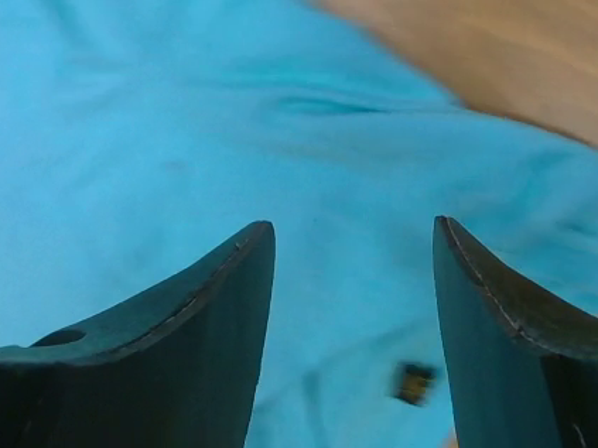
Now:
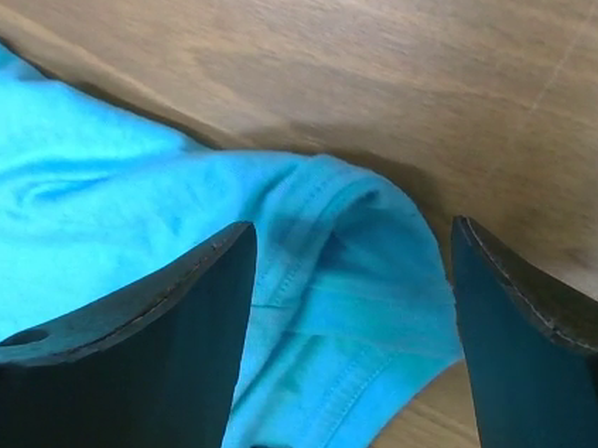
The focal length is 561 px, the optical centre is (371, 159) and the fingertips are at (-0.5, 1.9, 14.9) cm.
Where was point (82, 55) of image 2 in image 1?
[371, 4]
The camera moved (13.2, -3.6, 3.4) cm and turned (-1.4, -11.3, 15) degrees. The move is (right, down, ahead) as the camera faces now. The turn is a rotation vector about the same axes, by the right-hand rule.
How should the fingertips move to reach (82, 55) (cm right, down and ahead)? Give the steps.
Same point in image 1: (371, 4)
Lens distortion: small
Without the rotation = (371, 4) rotated by (1.4, 11.3, -15) degrees = (439, -22)
Parallax in x = 439 - 82 = 357 px
Pixels from centre = 439 - 371 = 68 px
Depth = (focal length × move right - pixels from centre × move ahead) / parallax = (561 × 13.2 - 68 × 3.4) / 357 = (7405.2 - 231.2) / 357 = 7174 / 357 = 20.1 cm
Right of the camera ≈ -10.5 cm
Down from the camera ≈ -3.8 cm
From the fingertips = (right, down, depth) - fingertips = (-10.5, -3.8, 20.1) - (-0.5, 1.9, 14.9) = (-10.0, -5.7, 5.2) cm
Is that point where the fingertips would close? no
